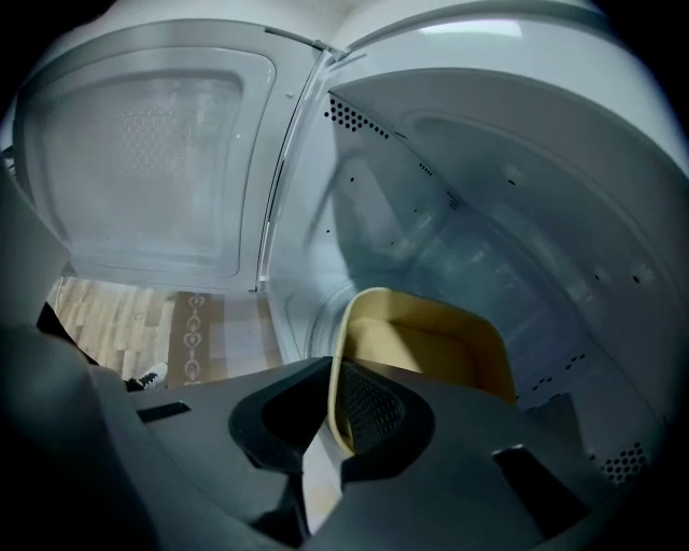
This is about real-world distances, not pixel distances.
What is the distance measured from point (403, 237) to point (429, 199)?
70 mm

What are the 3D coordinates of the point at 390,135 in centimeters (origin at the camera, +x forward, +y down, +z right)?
(10.3, -11.3, 4.0)

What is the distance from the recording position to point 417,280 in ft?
0.970

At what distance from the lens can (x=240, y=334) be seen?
157mm

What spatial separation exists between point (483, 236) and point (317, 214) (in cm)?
25.4

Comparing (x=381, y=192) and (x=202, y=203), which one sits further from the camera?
(x=381, y=192)

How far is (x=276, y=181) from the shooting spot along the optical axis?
108 millimetres

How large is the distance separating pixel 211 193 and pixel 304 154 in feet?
0.253

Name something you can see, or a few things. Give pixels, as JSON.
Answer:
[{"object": "yellow container", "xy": [431, 345]}]

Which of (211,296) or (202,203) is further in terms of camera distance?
(211,296)

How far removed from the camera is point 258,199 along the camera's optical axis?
0.113 m

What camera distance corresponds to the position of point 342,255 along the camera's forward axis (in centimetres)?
21.8

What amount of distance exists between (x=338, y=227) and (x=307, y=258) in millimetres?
52

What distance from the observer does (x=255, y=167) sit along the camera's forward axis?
0.315 feet

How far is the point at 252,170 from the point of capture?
9.7 centimetres

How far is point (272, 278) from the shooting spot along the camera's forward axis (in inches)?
6.99

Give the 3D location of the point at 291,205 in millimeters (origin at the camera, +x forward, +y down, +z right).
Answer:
(124, -58, -40)

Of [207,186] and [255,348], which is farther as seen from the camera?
[255,348]
